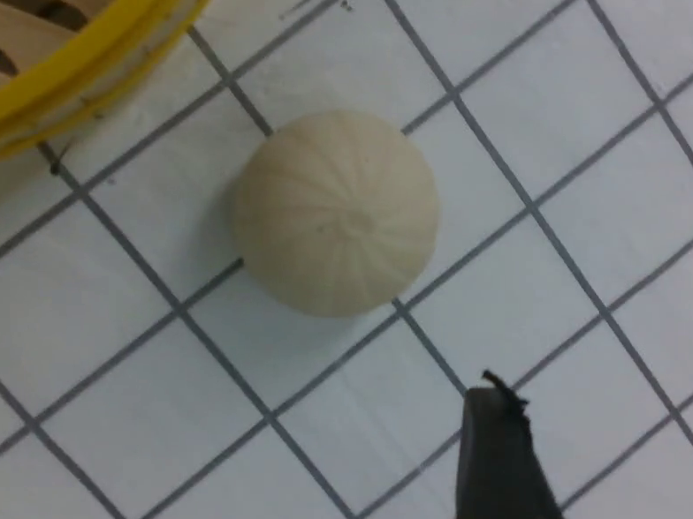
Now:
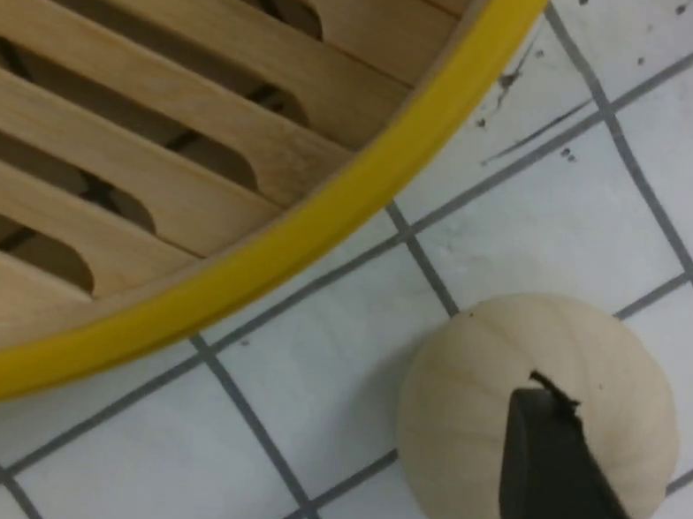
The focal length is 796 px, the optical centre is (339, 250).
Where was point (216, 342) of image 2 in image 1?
[86, 181]
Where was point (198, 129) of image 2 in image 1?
out of view
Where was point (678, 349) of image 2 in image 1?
[451, 152]
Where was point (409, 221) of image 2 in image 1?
[229, 69]
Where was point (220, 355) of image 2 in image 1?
[92, 192]
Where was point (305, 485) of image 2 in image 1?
[175, 291]
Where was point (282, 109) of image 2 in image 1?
out of view
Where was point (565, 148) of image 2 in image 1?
[343, 1]
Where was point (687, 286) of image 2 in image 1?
[450, 104]
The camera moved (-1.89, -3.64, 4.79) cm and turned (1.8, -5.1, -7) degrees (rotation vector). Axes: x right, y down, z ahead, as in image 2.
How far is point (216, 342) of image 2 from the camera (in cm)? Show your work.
Match in image 1: (86, 181)
Lens distortion: small
Corrected for the turn = (86, 181) rotated by (-1.8, 5.1, 7) degrees = (171, 182)
Parallax in y = 182 − 342 = -160 px
Pixels from centre = 182 − 250 = -68 px
Depth = (focal length × move down − pixels from centre × move ahead) / parallax = (796 × (-3.64) − (-68) × 4.79) / (-160) = (-2897.44 − (-325.72)) / (-160) = -2571.72 / (-160) = 16.1 cm
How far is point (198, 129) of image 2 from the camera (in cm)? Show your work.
Match in image 1: out of view, so can't triangulate
Estimated depth ≈ 13.2 cm
